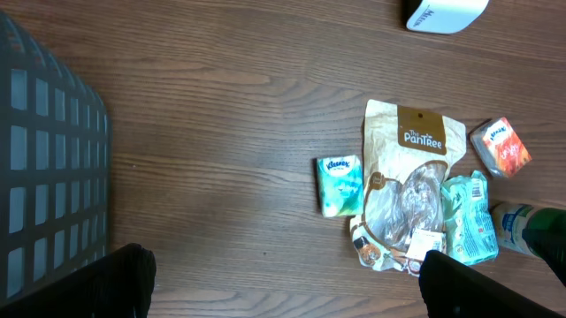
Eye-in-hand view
1. What's the span of the teal packet at x=472, y=248 along its longest direction? Don't use digits.
twelve centimetres
2. So how far away from us is the teal packet at x=472, y=248 in this picture? Don't use digits.
thirty-nine centimetres
